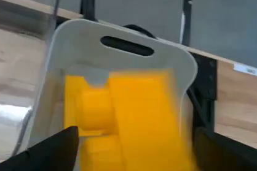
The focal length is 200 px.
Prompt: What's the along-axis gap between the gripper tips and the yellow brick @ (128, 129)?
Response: 1.3 cm

